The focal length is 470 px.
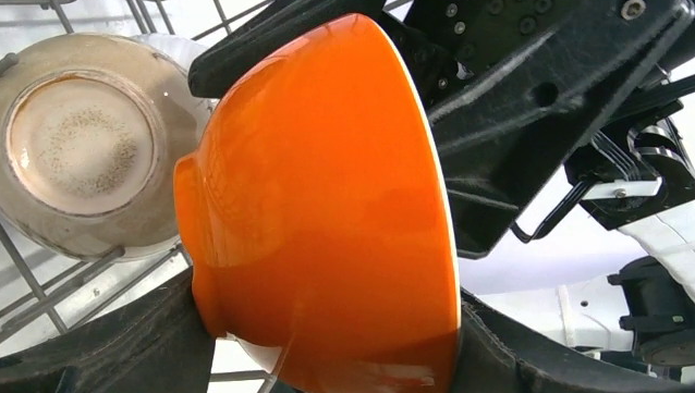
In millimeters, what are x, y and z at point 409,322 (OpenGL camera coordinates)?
(13, -26, -97)

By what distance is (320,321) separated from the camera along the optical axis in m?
0.102

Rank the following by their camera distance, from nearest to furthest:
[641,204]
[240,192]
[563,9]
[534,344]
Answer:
1. [534,344]
2. [240,192]
3. [563,9]
4. [641,204]

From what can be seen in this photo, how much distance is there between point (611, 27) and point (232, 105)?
10.9cm

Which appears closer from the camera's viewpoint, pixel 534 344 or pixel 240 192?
pixel 534 344

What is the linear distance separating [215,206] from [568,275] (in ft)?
2.527

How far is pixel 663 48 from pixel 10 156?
0.229 meters

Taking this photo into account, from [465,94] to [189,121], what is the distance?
126mm

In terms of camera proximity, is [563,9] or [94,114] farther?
[94,114]

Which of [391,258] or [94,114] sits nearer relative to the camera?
[391,258]

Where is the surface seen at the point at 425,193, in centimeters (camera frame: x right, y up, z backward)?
(1.5, 0.1, -9.3)

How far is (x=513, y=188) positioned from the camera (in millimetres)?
168

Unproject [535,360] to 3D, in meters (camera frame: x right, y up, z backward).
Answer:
(0.031, -0.027, -0.076)

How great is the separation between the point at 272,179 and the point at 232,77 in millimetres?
92

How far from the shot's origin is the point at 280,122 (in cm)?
10.5

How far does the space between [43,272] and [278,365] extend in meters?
0.249

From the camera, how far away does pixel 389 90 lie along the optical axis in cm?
10.0

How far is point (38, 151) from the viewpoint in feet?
0.596

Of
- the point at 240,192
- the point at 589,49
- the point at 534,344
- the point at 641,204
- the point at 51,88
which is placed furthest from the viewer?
the point at 641,204

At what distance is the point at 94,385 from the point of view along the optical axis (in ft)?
0.227

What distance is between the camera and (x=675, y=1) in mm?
131

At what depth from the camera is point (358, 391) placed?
111 millimetres

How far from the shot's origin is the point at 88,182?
0.614ft
